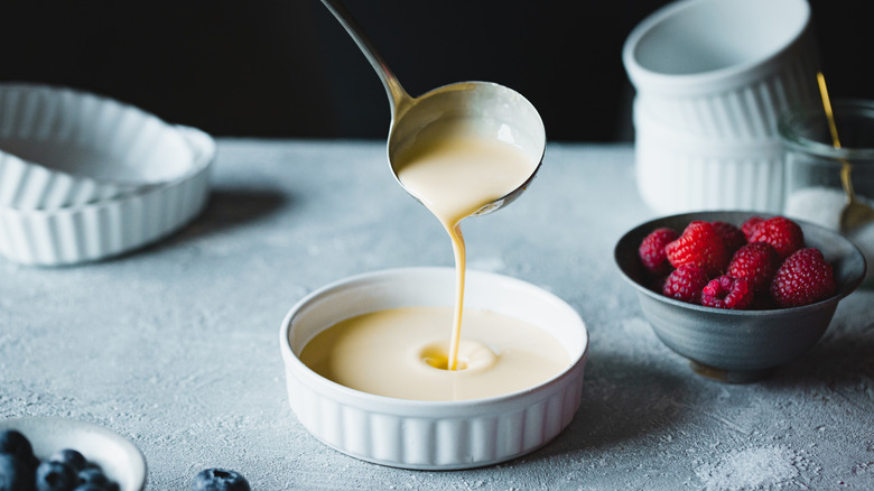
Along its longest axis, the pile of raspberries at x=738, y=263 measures 8.4cm.
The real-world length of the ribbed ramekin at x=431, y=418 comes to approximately 12.0cm.
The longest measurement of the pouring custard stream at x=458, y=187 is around 11.1cm.
